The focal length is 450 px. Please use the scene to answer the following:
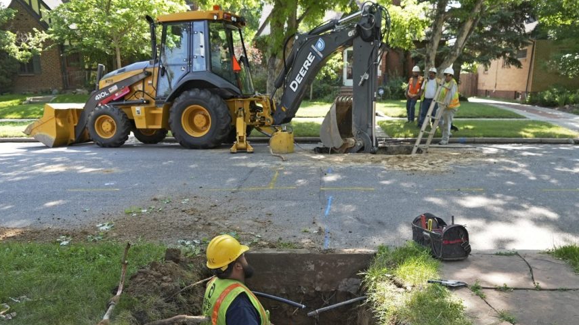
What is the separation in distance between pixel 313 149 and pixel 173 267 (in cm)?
733

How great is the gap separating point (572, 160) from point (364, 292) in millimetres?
7560

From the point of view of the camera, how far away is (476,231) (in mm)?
5368

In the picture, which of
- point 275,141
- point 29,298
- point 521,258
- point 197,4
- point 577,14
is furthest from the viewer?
point 577,14

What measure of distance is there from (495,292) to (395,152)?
665 centimetres

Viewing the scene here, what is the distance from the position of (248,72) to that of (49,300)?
30.3 feet

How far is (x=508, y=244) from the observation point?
5.00 meters

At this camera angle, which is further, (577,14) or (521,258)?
(577,14)

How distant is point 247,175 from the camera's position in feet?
27.2

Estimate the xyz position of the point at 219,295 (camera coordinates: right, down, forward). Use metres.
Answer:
(-0.44, 0.84, 2.83)

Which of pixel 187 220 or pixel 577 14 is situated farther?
pixel 577 14

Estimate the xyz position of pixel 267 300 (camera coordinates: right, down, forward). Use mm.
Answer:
(-212, 1316, 4290)

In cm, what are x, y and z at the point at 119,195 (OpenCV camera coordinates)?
(-265, 51, 705)

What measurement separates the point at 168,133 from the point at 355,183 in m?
8.11

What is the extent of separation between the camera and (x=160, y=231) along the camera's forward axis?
5.34 m

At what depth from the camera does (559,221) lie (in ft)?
18.6

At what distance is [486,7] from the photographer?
14.4 meters

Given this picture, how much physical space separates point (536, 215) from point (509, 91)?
1160 inches

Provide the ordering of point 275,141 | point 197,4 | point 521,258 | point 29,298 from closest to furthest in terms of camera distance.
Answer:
point 29,298 → point 521,258 → point 275,141 → point 197,4

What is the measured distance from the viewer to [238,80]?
11.4 m

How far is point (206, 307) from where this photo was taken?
9.66 feet

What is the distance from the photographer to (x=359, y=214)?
234 inches

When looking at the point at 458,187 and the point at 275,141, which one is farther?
the point at 275,141
